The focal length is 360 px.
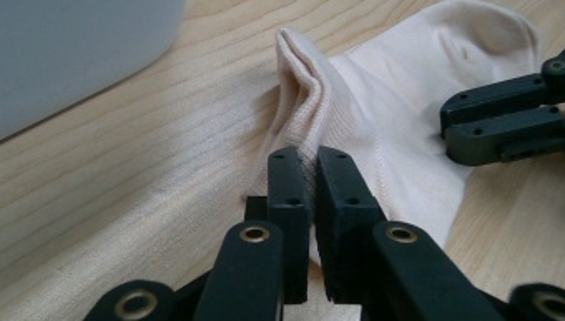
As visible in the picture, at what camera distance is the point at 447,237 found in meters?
0.143

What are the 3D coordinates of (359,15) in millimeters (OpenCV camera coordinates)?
(43, -82, 204)

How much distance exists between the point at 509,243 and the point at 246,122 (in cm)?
12.2

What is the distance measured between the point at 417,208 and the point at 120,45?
11.2 centimetres

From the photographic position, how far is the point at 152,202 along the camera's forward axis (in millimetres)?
114

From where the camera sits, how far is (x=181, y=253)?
110 mm

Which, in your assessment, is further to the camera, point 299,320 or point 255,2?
point 255,2

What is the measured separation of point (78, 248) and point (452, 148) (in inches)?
5.57

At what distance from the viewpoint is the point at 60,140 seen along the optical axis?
114 mm

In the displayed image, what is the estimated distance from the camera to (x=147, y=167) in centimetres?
11.9

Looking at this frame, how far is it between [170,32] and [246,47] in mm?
39

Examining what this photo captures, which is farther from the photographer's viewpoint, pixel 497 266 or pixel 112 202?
pixel 497 266

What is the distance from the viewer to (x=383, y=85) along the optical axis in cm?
16.7

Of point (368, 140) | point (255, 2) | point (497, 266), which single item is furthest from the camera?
point (255, 2)

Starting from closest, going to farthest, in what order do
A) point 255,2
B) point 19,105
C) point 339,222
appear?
point 339,222 → point 19,105 → point 255,2

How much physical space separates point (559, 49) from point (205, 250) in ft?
0.963

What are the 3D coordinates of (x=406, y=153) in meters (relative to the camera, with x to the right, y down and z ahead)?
(0.049, -0.003, 0.144)

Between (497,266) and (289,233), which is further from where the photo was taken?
(497,266)

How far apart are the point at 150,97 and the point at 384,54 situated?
0.113 m

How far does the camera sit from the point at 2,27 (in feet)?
0.251

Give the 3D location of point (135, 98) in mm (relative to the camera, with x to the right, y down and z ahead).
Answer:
(-54, -23, 130)

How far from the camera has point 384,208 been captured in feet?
0.382

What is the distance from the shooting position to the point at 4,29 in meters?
0.077
